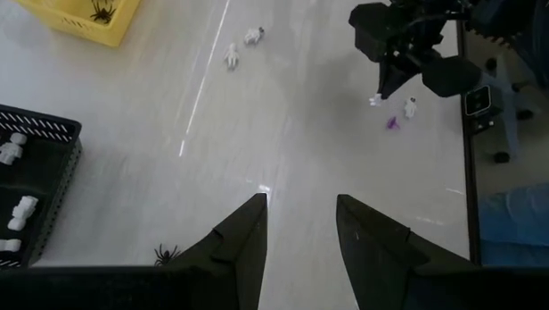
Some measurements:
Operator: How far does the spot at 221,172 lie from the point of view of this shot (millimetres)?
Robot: About 368 mm from the camera.
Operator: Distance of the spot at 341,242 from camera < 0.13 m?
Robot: Yes
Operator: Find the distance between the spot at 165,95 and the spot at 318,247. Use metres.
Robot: About 0.281 m apart.
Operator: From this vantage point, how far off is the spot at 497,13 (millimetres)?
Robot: Approximately 249 mm.
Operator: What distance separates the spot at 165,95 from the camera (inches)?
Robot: I'd say 14.9 in.
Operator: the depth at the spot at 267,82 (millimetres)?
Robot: Roughly 419 mm from the viewpoint.
